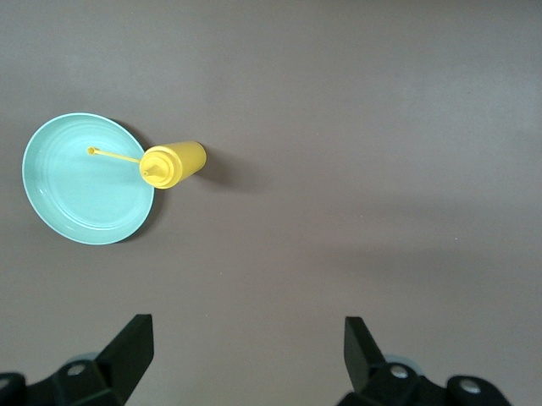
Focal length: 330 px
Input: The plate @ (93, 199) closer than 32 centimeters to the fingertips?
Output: no
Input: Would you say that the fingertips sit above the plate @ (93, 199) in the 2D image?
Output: no
